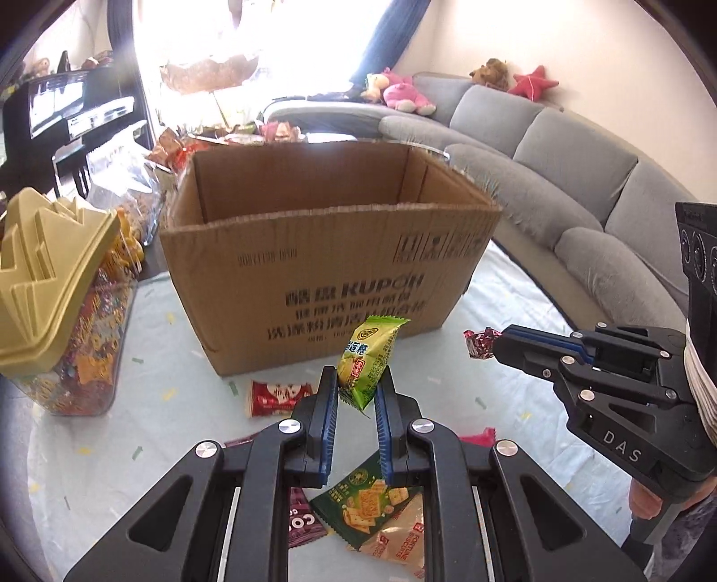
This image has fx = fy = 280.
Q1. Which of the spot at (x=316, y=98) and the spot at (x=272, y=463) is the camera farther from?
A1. The spot at (x=316, y=98).

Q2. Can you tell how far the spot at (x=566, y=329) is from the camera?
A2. Approximately 0.314 metres.

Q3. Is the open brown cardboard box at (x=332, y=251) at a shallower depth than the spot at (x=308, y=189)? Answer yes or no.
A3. Yes.

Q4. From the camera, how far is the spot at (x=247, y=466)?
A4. Approximately 0.061 metres.

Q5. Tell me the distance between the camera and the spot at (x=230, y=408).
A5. Approximately 0.198 metres.

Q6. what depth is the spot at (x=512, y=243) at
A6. Approximately 0.915 metres.

